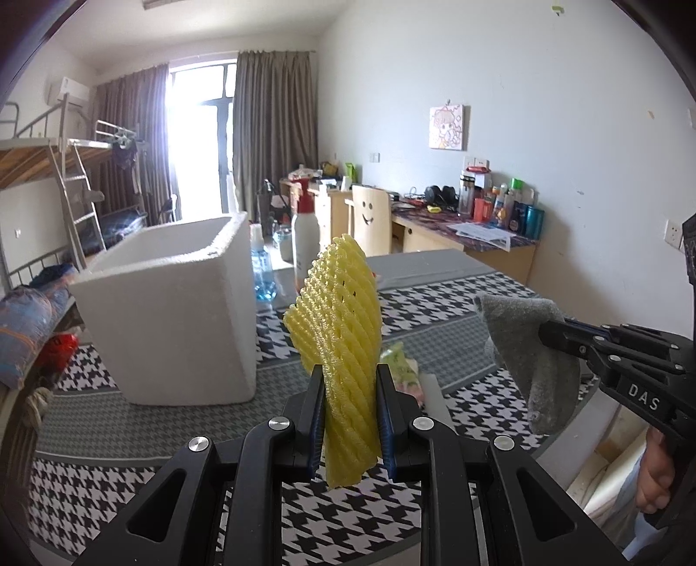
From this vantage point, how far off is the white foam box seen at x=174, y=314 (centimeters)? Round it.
Roughly 18 centimeters from the viewpoint.
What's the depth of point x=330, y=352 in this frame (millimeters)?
Point x=330, y=352 sits about 106 millimeters away.
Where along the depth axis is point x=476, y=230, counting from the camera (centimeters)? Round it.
Its depth is about 95 centimeters.
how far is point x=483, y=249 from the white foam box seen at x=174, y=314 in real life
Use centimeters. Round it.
Roughly 84 centimeters.
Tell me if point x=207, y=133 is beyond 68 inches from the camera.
yep
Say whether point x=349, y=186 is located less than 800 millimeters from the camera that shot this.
nope
